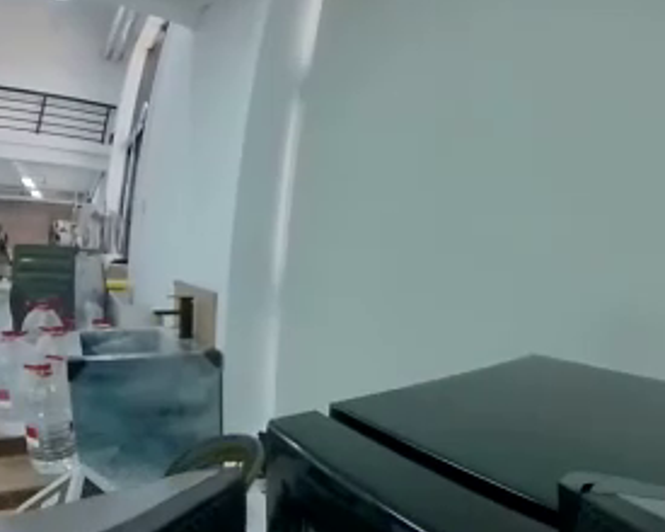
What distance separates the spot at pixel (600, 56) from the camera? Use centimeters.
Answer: 54.3
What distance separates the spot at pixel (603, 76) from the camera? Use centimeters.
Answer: 54.0
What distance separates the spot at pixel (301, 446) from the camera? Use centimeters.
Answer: 12.8
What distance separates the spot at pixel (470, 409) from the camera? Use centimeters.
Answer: 22.0
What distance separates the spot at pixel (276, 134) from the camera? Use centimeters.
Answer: 133.6
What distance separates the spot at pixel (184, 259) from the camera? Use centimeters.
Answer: 170.9
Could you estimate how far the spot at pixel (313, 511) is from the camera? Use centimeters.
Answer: 12.0
